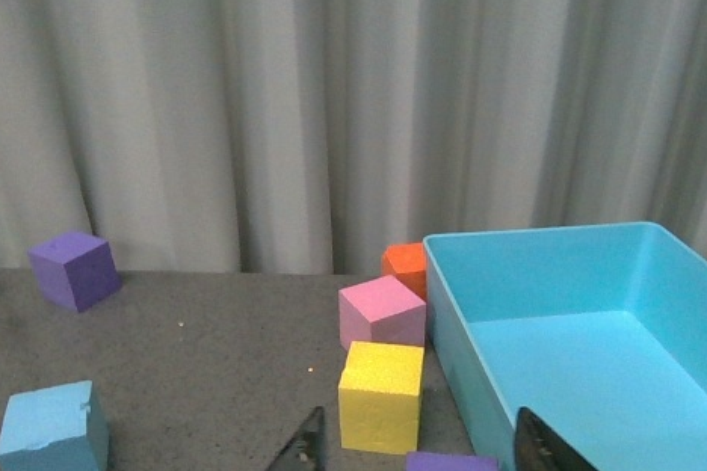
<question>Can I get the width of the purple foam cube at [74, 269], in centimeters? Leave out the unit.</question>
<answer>7.9</answer>
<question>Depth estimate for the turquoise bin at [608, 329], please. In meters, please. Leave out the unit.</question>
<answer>0.603</answer>
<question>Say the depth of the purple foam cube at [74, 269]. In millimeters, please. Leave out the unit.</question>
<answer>619</answer>
